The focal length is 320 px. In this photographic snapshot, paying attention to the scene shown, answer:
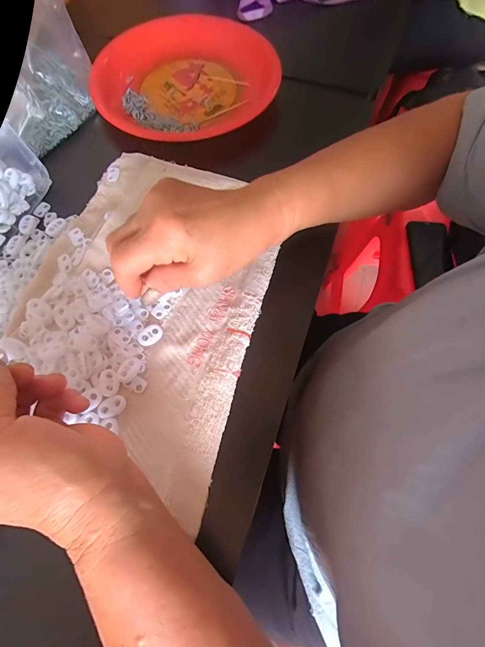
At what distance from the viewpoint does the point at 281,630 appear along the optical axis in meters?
0.352

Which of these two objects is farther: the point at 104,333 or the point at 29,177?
the point at 29,177

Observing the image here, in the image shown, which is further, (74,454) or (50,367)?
(50,367)

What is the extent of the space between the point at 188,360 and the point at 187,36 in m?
0.448

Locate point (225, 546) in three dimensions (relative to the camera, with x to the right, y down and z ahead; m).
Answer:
(-0.028, 0.375, 0.543)

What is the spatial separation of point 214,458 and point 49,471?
121 mm

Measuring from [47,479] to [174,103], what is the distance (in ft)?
1.415

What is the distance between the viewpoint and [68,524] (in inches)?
6.34

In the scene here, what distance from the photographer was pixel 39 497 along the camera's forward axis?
156 mm

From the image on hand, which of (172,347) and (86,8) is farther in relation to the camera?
(86,8)

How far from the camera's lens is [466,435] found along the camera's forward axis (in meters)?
0.180

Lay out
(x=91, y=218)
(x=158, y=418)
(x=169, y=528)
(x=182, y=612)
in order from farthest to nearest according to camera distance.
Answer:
(x=91, y=218), (x=158, y=418), (x=169, y=528), (x=182, y=612)

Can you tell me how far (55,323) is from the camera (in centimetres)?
27.9

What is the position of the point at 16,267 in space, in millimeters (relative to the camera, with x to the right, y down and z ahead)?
(-217, -53, 310)

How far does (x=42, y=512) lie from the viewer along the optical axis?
6.24 inches

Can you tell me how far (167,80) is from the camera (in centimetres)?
41.7

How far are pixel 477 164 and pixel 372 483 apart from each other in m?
0.248

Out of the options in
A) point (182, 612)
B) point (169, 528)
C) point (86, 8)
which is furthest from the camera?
point (86, 8)

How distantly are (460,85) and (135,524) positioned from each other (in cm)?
102.6

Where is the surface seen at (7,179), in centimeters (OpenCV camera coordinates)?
(-24.1, -14.8, 33.2)

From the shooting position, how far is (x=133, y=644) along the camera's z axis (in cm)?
15.6

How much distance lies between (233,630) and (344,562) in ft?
0.280

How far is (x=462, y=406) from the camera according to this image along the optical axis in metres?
0.187
